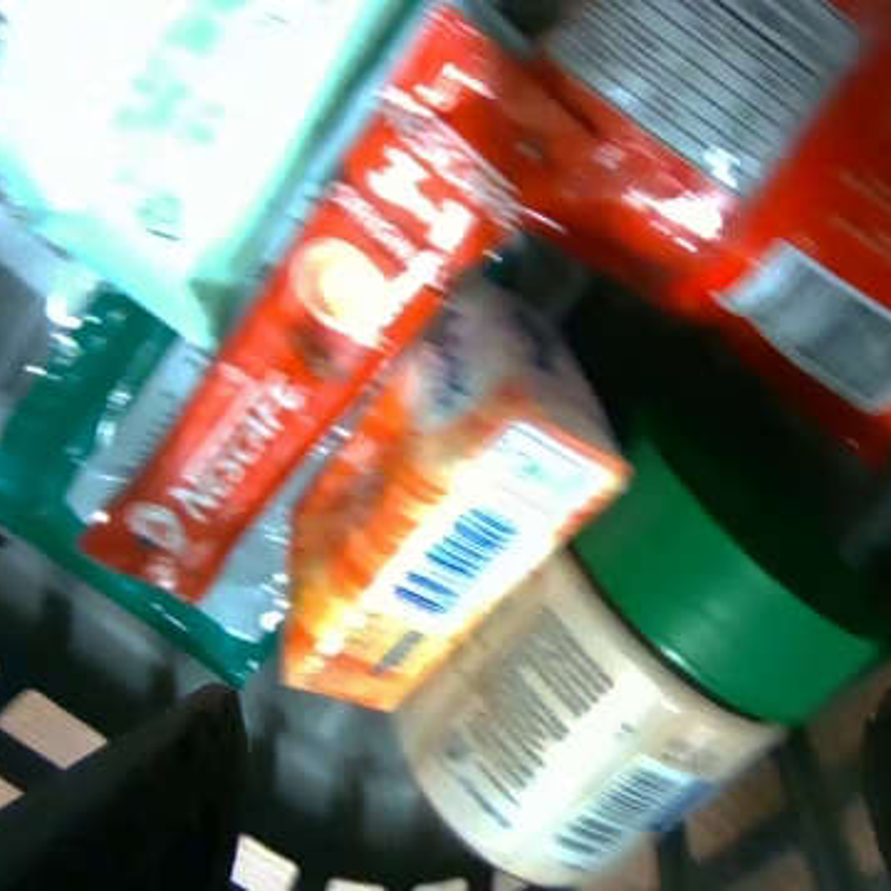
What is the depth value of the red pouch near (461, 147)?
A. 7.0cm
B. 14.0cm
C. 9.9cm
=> B.
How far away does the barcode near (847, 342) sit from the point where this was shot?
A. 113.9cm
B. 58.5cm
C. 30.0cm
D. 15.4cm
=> D.
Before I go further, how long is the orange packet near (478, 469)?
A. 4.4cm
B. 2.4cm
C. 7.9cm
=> C.
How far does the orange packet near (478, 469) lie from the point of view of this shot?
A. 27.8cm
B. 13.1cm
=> B.
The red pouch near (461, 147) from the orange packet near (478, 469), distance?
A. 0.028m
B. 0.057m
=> B.
